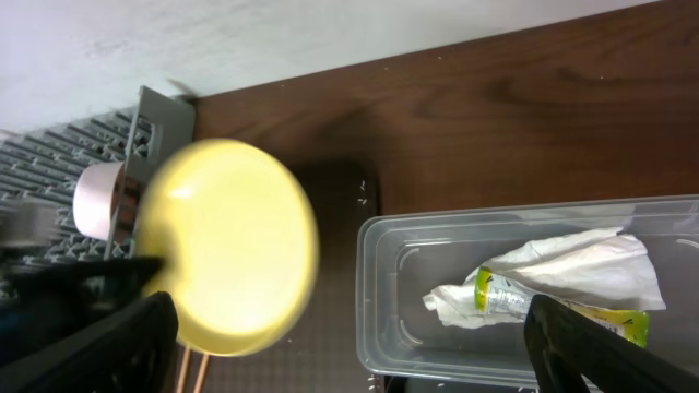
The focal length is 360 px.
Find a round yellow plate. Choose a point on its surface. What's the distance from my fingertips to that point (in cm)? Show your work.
Where the fingertips would meet: at (345, 325), depth ≈ 9.5 cm
Round yellow plate: at (226, 222), depth ≈ 31.1 cm
Forward = object depth - fingertip depth = 31.1 - 9.5 = 21.6 cm
Right of the fingertips ≈ -10.5 cm
Down from the fingertips ≈ -1.1 cm
Straight-line distance = √(forward² + right² + down²) = √(21.6² + (-10.5)² + (-1.1)²) = 24.0 cm
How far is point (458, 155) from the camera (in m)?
0.420
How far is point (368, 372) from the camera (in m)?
0.378
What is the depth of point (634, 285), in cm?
30.6
